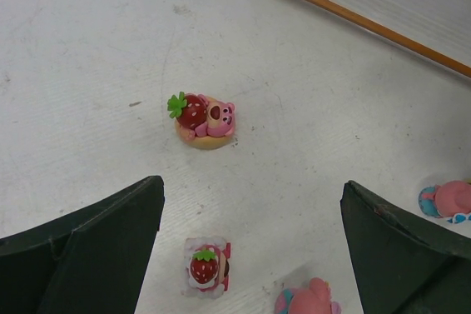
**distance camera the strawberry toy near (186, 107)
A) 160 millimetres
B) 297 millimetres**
B

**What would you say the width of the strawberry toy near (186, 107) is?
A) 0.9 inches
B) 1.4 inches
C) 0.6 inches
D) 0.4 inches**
B

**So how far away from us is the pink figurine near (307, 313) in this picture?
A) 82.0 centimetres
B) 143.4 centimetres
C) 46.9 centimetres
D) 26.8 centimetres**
D

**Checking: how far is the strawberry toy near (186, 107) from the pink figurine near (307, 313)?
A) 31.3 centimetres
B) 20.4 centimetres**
B

